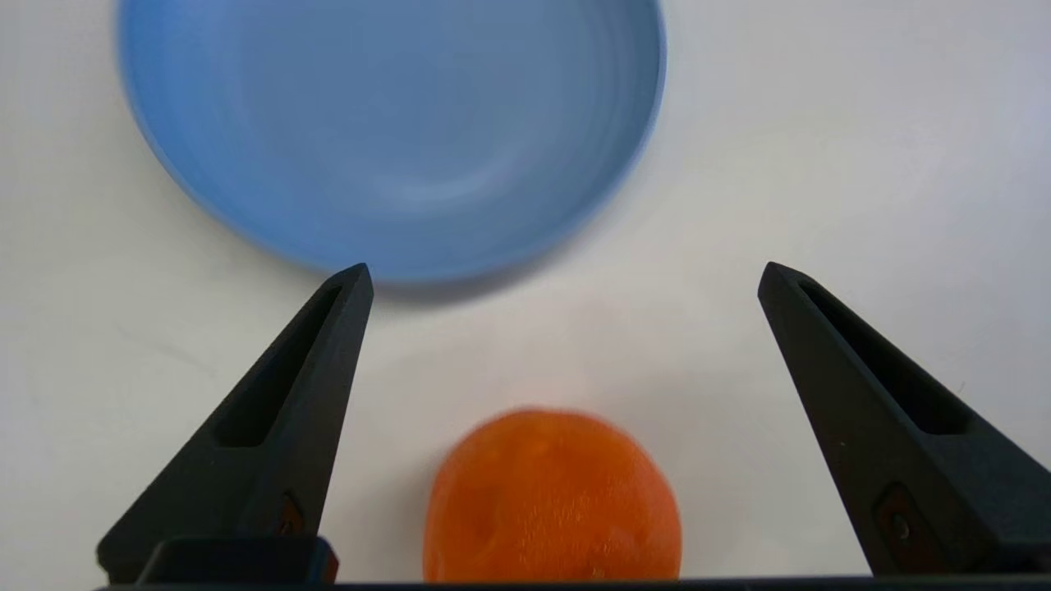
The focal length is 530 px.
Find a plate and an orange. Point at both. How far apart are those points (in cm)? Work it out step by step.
Plate: pixel (389, 123), depth ≈ 21.2 cm
Orange: pixel (551, 496), depth ≈ 13.3 cm
Offset across the image ≈ 13.6 cm
Depth offset = 21.2 - 13.3 = 7.9 cm
Total distance = sqrt(offset across the image^2 + depth offset^2) = sqrt(13.6^2 + 7.9^2) = 15.7 cm
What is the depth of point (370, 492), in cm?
19.1
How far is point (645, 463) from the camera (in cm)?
14.7
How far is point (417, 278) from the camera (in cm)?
18.0
